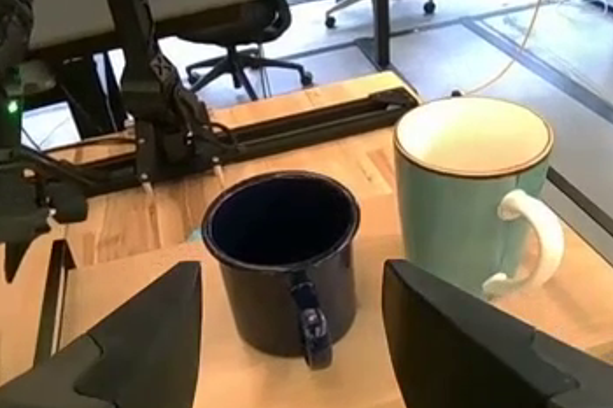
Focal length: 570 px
If this picture were rotated 90 degrees clockwise, which of the black mug at column 282, row 219 or the teal mug at column 473, row 142 would be further left?
the black mug
Taking error as where the robot ended minus where it should be, in image x increasing rightward: if it should be at the teal mug at column 473, row 142 but ended at the black mug at column 282, row 219, is the error positive or negative?
negative
If the teal mug at column 473, row 142 and the black mug at column 282, row 219 were accidentally swapped, on which side of the teal mug at column 473, row 142 would the black mug at column 282, row 219 then be, right or left?
right
